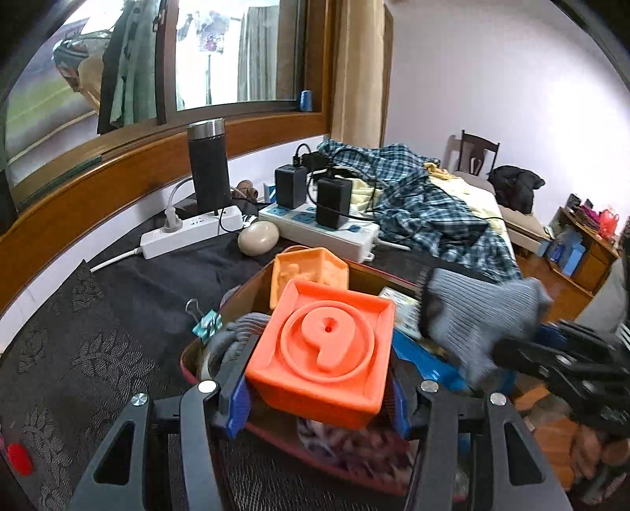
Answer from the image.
the spot at (166, 335) range from camera (centimeters) ... 22.5
far object the spot at (311, 435) vs the flask seen at (209, 165) ... flask seen at (209, 165)
distance camera to the red box seen at (189, 366) (centimeters) ... 15.3
